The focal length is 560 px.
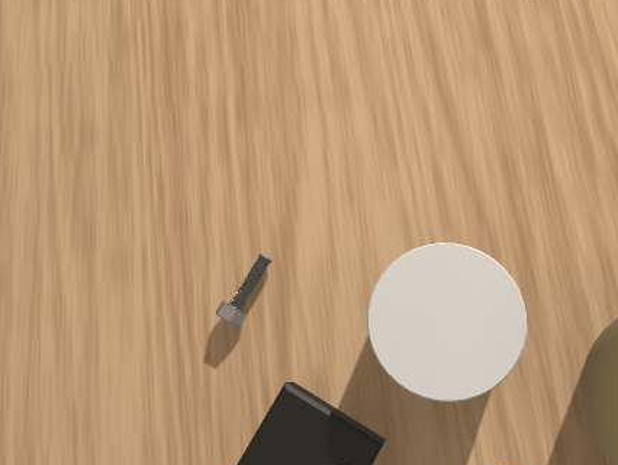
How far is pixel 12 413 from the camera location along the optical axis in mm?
214

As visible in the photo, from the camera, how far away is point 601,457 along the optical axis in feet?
0.567

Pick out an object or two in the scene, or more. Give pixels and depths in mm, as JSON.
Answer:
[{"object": "bolt", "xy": [242, 294], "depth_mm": 203}, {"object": "block", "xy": [306, 445], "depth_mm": 175}, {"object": "cylinder", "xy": [447, 321], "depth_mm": 158}]

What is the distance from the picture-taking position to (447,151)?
0.685ft

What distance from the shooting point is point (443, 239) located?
20.1 centimetres

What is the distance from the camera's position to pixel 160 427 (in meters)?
0.202

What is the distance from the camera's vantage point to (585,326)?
7.24 inches

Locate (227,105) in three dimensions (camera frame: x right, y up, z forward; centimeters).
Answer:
(-3.3, 5.1, 23.1)

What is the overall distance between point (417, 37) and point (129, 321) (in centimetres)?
15.8

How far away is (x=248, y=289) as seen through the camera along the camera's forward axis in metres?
0.203

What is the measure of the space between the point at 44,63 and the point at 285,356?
0.544ft

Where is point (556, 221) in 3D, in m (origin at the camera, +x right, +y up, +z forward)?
(0.090, 0.004, 0.195)

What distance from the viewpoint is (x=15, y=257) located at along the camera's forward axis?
23.1cm
